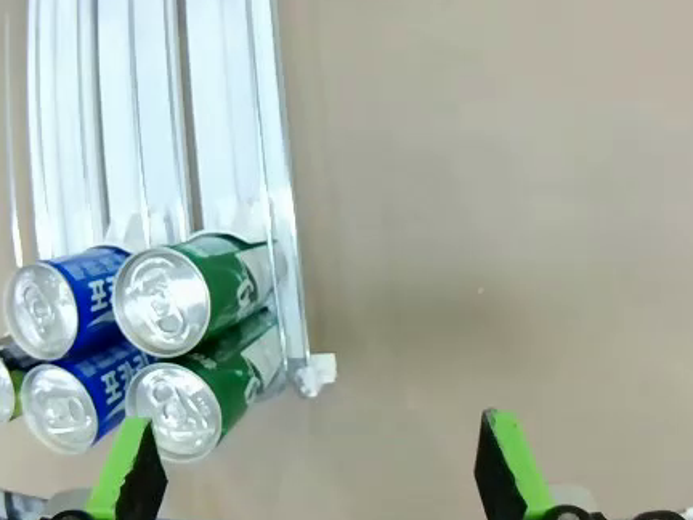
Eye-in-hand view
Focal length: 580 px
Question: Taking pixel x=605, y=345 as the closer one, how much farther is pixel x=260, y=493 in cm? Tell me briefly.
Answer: Around 5.8 cm deeper.

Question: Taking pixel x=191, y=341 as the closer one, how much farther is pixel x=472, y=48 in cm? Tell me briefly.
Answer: Around 9.8 cm deeper.

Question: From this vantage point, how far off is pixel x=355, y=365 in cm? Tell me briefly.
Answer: Depth: 39.6 cm.

